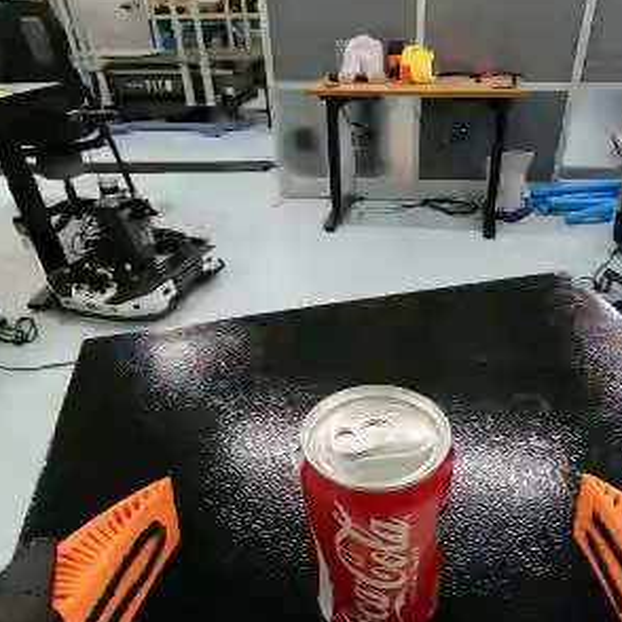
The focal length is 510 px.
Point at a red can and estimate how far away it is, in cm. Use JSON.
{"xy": [377, 561], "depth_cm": 18.5}
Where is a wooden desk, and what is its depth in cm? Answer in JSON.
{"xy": [436, 89], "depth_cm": 227.5}
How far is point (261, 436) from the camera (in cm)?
33.2
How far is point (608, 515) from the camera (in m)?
0.154
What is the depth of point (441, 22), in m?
2.586
